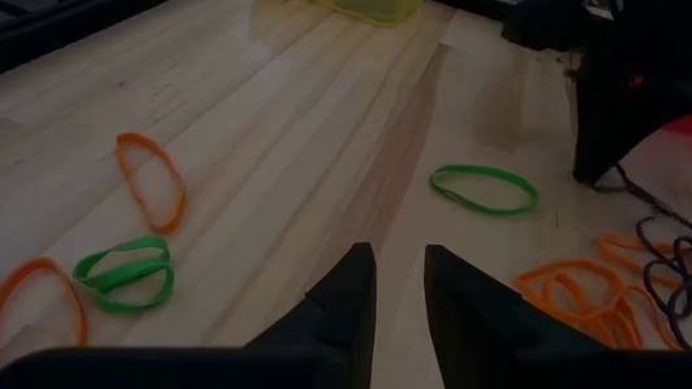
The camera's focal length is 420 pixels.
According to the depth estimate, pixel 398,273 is 216 millimeters from the camera.
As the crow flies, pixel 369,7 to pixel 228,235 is 307 millimeters.
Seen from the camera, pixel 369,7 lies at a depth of 423 millimeters.
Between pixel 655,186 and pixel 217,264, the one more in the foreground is pixel 217,264.
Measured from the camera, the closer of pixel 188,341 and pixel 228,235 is pixel 188,341.
